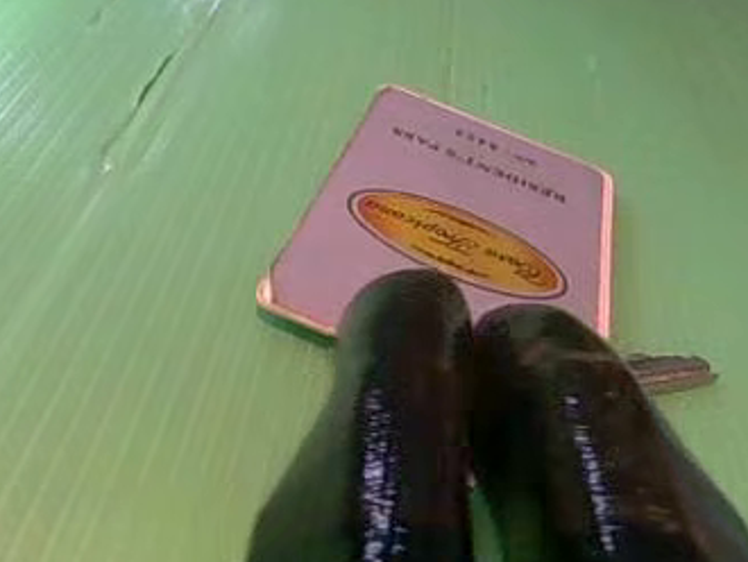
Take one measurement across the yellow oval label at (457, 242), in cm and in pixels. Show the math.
Real size ≈ 4.3 cm
Endpoints: (352, 195), (563, 290)
Size in pixels = √((563 − 352)² + (290 − 195)²) = 231 px
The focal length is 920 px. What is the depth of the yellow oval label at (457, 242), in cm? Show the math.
Distance = focal length × real size ÷ size in pixels = 920 × 4.3 ÷ 231 = 17.1 cm
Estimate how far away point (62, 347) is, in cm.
12.5
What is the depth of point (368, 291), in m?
0.113
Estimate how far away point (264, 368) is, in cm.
13.5
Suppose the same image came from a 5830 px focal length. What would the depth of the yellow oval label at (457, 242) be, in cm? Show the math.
Distance = focal length × real size ÷ size in pixels = 5830 × 4.3 ÷ 231 = 108.5 cm
